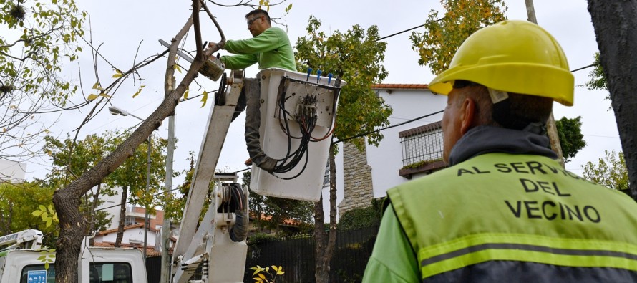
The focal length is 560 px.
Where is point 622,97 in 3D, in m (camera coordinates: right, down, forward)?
(1.18, -0.17, 2.17)

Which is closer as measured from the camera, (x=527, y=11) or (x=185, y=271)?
(x=185, y=271)

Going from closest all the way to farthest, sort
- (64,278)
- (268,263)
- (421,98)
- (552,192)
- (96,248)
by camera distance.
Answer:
(552,192) → (64,278) → (96,248) → (268,263) → (421,98)

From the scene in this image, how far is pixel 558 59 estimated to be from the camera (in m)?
1.70

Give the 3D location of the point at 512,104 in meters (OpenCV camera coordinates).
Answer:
(0.54, -0.10, 1.57)

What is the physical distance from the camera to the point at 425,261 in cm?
124

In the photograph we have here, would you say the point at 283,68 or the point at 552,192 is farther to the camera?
the point at 283,68

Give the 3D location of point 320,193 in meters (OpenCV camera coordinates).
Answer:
(0.02, 0.49, 5.36)

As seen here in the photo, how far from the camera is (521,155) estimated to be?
152 cm

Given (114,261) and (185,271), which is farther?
(114,261)

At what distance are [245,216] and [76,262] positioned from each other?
146 cm

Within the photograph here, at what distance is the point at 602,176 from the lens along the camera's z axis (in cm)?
1959

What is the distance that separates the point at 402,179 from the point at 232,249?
594 inches

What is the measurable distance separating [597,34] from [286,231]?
66.2 feet

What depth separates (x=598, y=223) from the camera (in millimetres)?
1421

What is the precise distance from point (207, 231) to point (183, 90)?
1.36m

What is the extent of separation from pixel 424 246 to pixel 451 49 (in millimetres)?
10114

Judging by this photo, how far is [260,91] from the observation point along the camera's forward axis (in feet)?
16.8

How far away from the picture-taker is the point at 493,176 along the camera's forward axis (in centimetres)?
140

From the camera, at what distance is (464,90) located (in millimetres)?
1679

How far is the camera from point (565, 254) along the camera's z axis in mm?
1327

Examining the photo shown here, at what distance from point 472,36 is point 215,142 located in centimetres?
412

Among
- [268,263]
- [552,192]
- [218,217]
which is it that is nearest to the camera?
[552,192]
